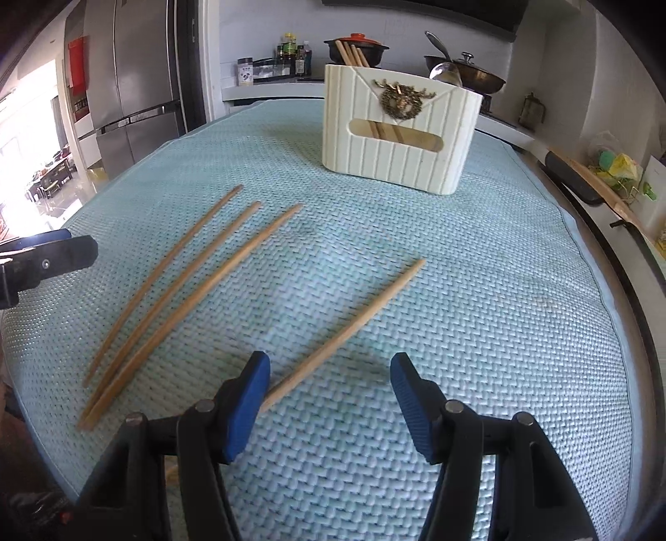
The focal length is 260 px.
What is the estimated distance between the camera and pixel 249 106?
0.578m

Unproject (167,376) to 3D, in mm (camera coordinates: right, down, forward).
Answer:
(-87, 48, 113)

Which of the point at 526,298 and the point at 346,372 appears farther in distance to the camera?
the point at 526,298

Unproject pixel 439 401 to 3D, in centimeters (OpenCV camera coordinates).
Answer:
(3.9, 4.0, 7.8)

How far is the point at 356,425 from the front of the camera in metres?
0.107

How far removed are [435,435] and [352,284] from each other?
0.364ft

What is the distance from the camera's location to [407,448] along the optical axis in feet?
0.326

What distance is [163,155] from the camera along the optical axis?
1.114ft

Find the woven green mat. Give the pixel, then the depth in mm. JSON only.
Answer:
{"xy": [479, 333], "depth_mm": 142}

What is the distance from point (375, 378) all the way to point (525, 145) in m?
0.822

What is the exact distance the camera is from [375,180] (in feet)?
0.861

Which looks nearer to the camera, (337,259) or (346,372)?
(346,372)

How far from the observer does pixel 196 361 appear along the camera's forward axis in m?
0.121

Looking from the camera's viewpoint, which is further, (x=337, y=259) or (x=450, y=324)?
(x=337, y=259)

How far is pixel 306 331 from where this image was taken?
13.9 centimetres

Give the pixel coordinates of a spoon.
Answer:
[448, 75]

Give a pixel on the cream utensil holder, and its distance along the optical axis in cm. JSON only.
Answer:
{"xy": [396, 137], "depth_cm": 21.7}

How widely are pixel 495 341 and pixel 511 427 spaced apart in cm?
9.1

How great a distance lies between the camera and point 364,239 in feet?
0.642

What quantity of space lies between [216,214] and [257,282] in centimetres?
10.1
